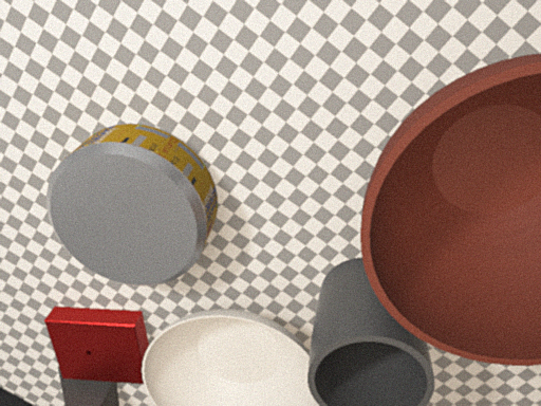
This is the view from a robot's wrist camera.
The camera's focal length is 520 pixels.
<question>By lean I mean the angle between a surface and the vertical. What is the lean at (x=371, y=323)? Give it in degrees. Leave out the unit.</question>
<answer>1</answer>
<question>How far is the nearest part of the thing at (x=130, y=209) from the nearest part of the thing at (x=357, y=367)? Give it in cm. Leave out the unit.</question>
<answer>7</answer>
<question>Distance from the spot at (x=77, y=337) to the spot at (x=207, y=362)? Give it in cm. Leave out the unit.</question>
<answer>9</answer>
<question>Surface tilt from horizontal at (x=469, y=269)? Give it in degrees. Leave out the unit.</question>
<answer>58</answer>
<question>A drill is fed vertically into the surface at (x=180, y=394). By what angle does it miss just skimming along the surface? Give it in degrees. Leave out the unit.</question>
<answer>42</answer>
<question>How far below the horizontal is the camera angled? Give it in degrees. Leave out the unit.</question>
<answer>61</answer>
